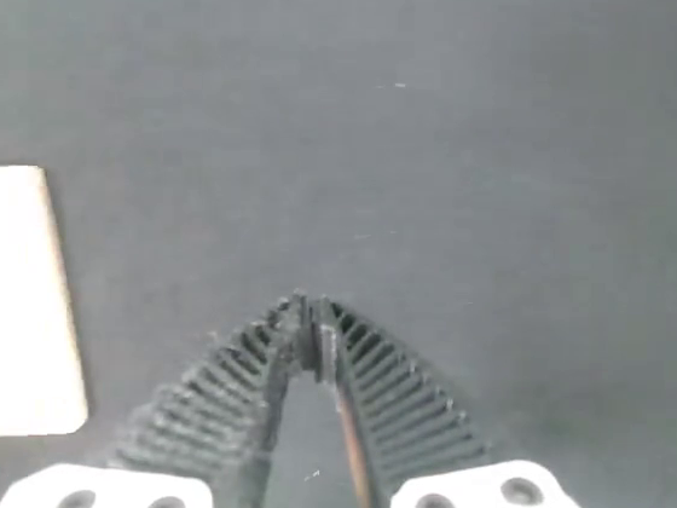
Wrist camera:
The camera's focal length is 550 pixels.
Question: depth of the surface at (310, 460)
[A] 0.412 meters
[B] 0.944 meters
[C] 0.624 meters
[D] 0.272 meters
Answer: [D] 0.272 meters

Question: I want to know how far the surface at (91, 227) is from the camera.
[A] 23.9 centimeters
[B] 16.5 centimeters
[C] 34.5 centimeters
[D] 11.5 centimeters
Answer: [A] 23.9 centimeters

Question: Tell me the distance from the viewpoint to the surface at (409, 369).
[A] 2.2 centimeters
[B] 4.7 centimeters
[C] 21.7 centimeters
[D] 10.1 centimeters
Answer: [D] 10.1 centimeters

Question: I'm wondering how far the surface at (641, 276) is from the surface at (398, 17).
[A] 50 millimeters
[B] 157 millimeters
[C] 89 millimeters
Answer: [B] 157 millimeters

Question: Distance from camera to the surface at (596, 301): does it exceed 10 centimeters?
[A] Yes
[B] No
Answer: [A] Yes

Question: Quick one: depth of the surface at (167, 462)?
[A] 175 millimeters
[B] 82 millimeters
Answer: [B] 82 millimeters

